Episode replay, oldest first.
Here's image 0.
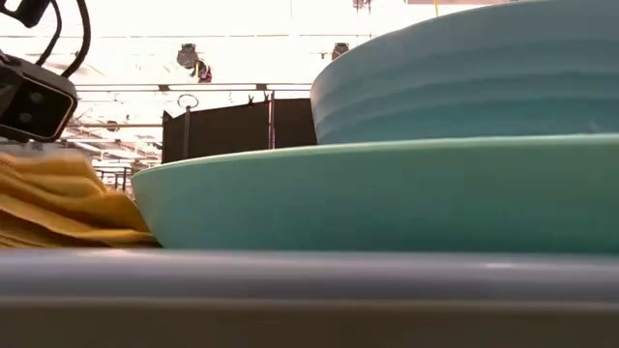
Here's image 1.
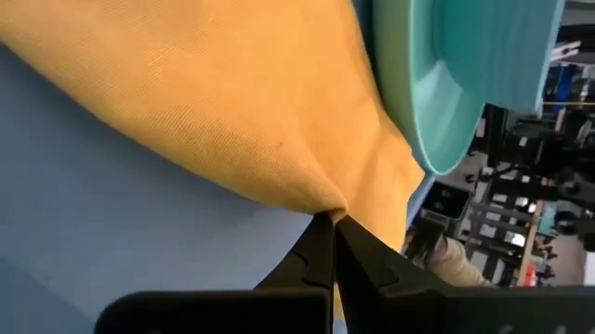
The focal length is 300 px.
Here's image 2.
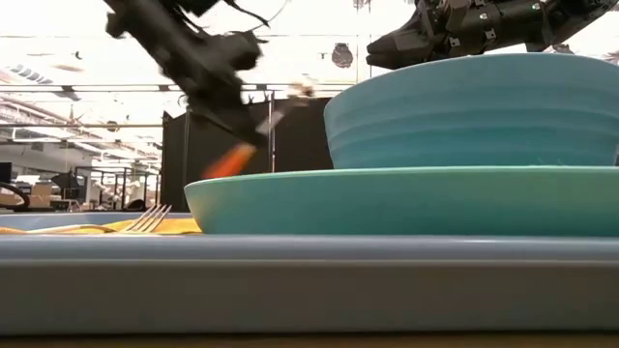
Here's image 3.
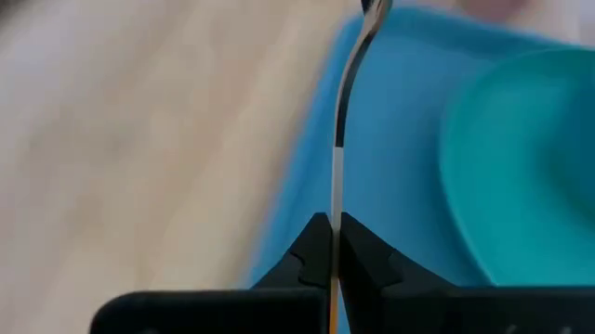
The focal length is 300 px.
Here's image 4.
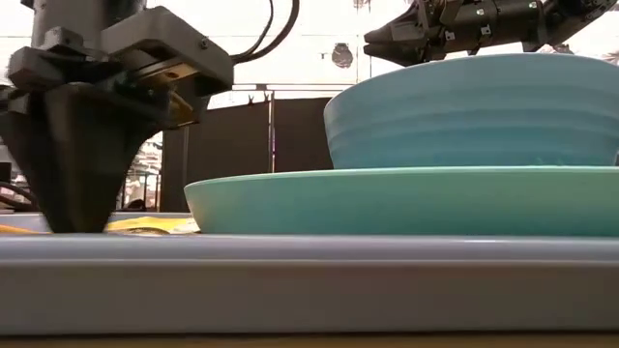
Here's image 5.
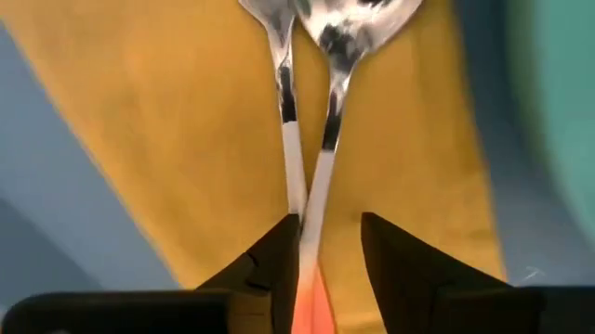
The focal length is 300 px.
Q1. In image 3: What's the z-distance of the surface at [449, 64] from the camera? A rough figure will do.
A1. 11 inches

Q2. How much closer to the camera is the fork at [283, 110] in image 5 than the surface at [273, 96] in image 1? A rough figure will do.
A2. 1 inch

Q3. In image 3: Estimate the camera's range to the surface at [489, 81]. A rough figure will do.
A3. 10 inches

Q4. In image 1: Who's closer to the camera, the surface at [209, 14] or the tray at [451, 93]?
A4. the surface at [209, 14]

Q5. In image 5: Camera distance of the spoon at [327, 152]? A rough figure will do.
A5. 4 inches

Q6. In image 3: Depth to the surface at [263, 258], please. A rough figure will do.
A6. 8 inches

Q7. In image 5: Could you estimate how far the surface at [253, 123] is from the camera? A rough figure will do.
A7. 4 inches

